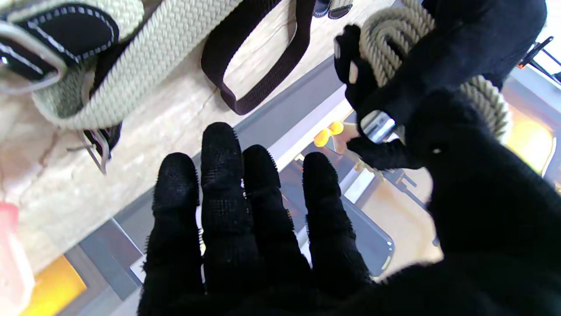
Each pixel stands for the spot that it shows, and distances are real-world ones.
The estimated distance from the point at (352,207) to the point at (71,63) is 44.1 cm.
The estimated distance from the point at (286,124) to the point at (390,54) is 38.0 cm.
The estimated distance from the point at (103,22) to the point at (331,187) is 14.6 cm.
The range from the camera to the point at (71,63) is 13.2 cm.
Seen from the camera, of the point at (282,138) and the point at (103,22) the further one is the point at (282,138).
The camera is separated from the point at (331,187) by 12.3 cm.
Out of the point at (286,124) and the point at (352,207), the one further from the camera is the point at (286,124).
